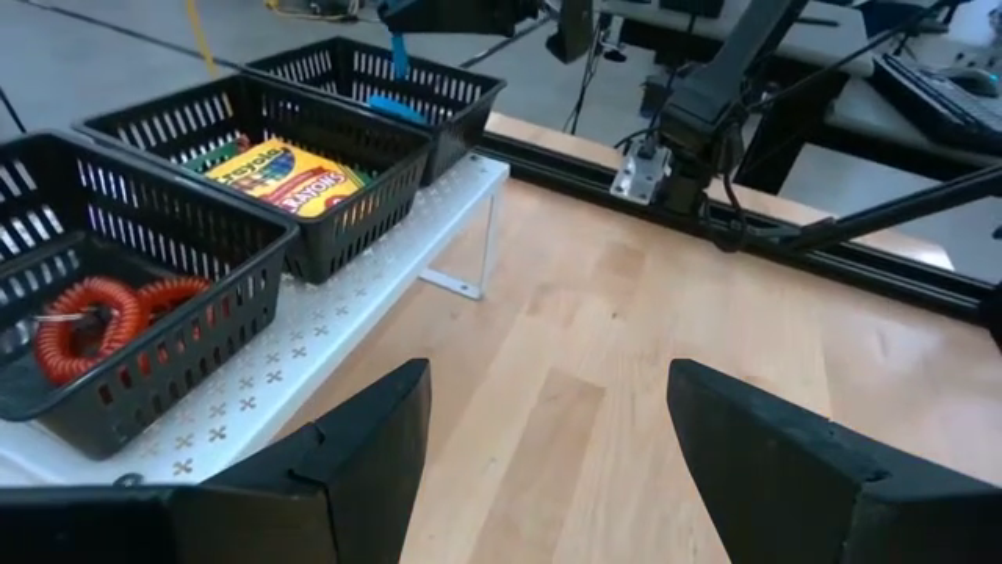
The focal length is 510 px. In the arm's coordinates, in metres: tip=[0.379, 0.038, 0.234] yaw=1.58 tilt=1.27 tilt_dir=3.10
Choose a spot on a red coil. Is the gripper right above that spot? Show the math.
Red coil: pixel (99, 290)
Spot straight below the gripper: below the picture
Gap right in the picture ~ -0.177 m
Gap up in the picture ~ 0.097 m
Picture right, in the arm's axes = (cos(yaw), sin(yaw)) = (cos(1.58), sin(1.58)) = (-0.009, 1.000)
Picture up, in the arm's axes = (-sin(yaw), cos(yaw)) = (-1.000, -0.009)
Move = gap right * picture right + gap up * picture up = -0.177 * (-0.009, 1.000) + 0.097 * (-1.000, -0.009) = (-0.095, -0.178) m
New position = tip + move = (0.379, 0.038) + (-0.095, -0.178) = (0.284, -0.140) m
Distance to move = sqrt((-0.095)**2 + (-0.178)**2) = 0.202 m
Lined up (within 0.02 m)? 0.202 >= 0.02, so no
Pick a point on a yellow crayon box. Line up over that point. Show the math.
Yellow crayon box: pixel (276, 173)
Spot straight below the gripper: below the picture
Gap right in the picture ~ -0.136 m
Gap up in the picture ~ 0.200 m
Picture right, in the arm's axes = (cos(yaw), sin(yaw)) = (cos(1.58), sin(1.58)) = (-0.009, 1.000)
Picture up, in the arm's axes = (-sin(yaw), cos(yaw)) = (-1.000, -0.009)
Move = gap right * picture right + gap up * picture up = -0.136 * (-0.009, 1.000) + 0.200 * (-1.000, -0.009) = (-0.199, -0.138) m
New position = tip + move = (0.379, 0.038) + (-0.199, -0.138) = (0.180, -0.100) m
Distance to move = sqrt((-0.199)**2 + (-0.138)**2) = 0.242 m
Lined up to begin with (within 0.02 m)? 0.242 >= 0.02, so no
